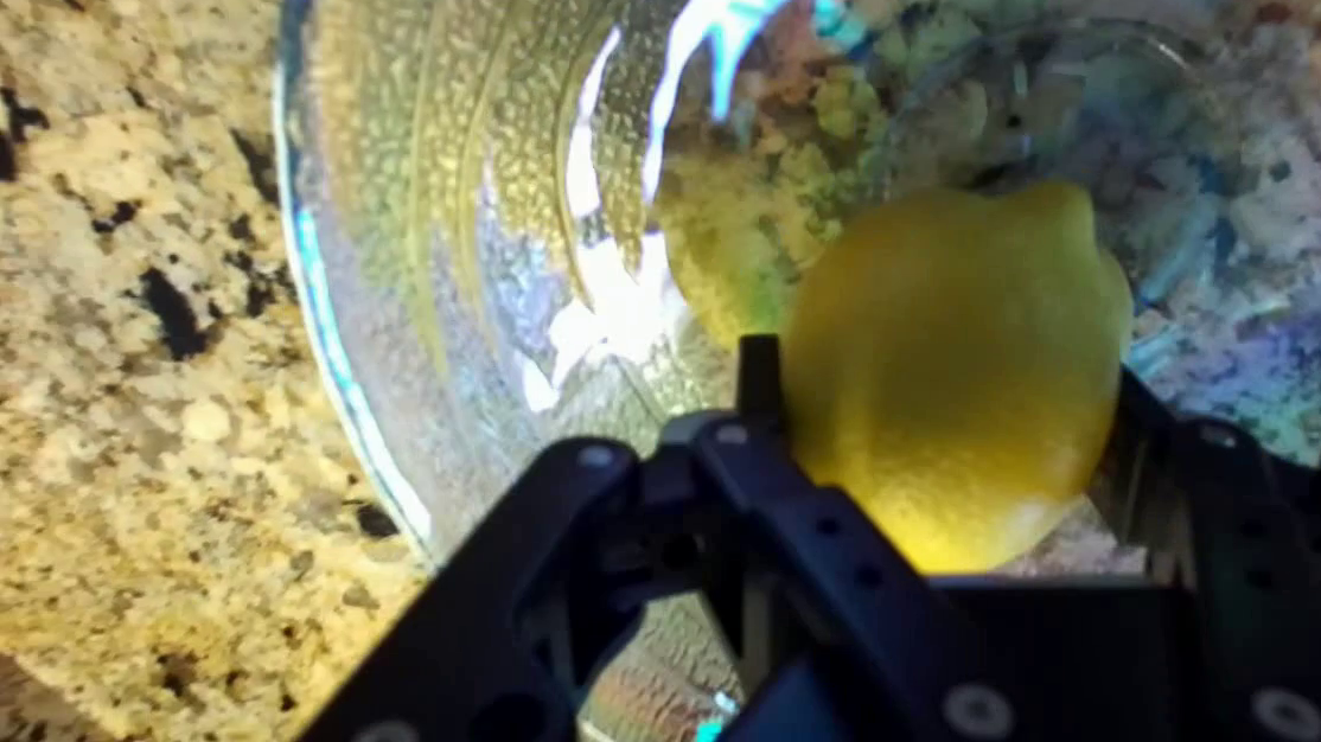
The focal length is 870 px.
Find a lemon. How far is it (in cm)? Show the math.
Location: (962, 317)
Edges: (785, 395), (1119, 367)
Apparent span = sqrt((1119 - 785)^2 + (395 - 367)^2) = 335 px
Real span ≈ 5.4 cm
Depth = focal length * real span / apparent span = 870 * 5.4 / 335 = 14.0 cm
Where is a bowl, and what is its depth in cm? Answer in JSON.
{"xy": [619, 82], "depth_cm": 21.7}
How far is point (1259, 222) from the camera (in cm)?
22.7
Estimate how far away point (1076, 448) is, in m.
0.138
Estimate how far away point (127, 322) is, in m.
0.283
